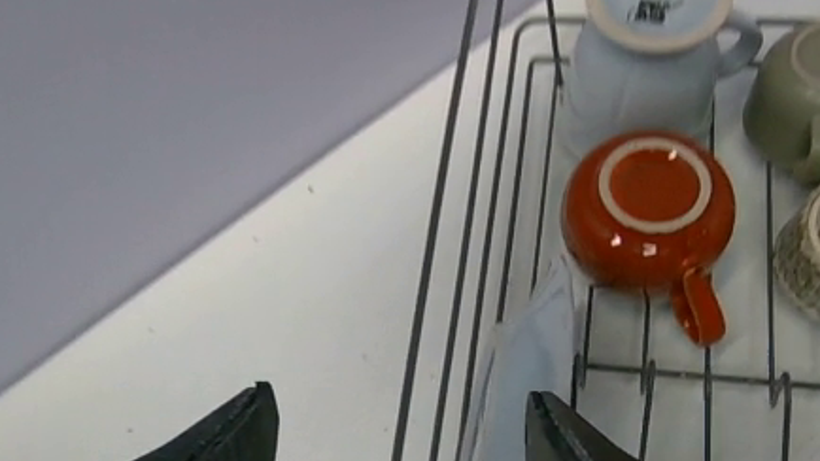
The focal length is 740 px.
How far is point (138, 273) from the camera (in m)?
0.454
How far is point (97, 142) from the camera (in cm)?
36.5
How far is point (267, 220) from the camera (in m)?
0.471
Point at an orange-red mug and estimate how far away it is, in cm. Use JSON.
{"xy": [650, 208], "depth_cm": 33.9}
